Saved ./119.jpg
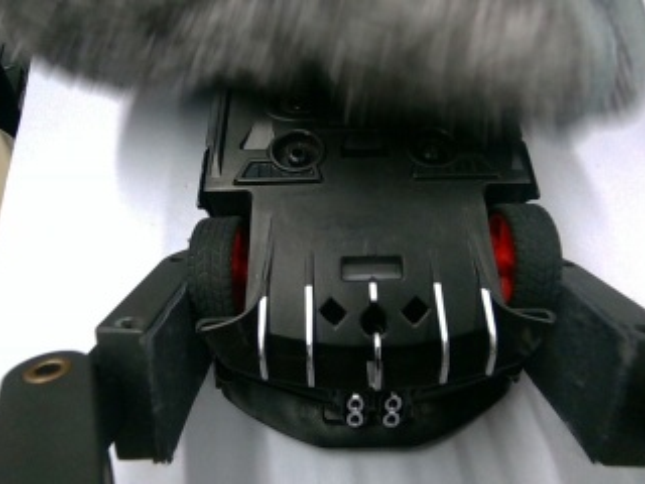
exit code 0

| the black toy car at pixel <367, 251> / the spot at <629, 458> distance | 0.050 m |
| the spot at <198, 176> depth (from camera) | 0.129 m |
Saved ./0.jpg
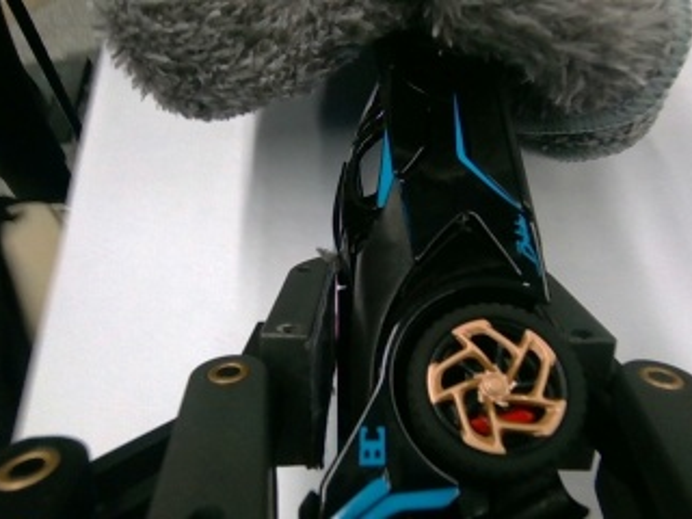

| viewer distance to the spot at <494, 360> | 0.063 m |
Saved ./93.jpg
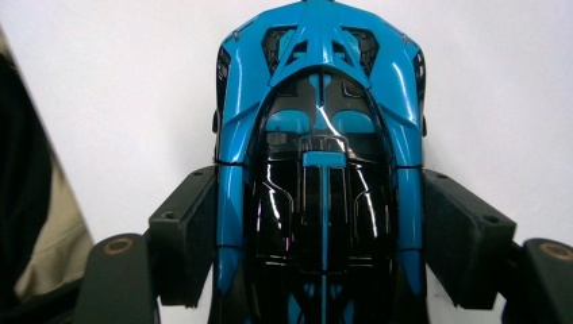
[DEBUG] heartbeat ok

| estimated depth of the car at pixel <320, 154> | 0.077 m |
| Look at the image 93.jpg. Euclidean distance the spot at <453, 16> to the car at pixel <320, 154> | 0.141 m |
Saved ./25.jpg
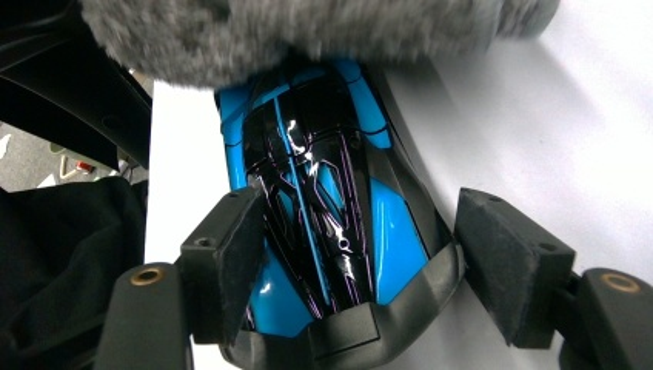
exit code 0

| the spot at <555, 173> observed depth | 0.106 m |
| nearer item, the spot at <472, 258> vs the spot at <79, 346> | The spot at <472, 258> |
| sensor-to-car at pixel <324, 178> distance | 0.087 m |
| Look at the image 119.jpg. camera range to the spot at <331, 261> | 0.072 m |
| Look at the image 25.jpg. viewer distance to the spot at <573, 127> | 0.109 m |
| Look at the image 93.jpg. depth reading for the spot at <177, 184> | 0.143 m |
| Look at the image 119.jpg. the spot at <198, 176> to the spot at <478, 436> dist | 0.099 m |
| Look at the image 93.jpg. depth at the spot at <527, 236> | 0.137 m |
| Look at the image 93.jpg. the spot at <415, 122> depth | 0.078 m |
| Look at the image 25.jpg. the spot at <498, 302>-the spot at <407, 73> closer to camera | The spot at <498, 302> |
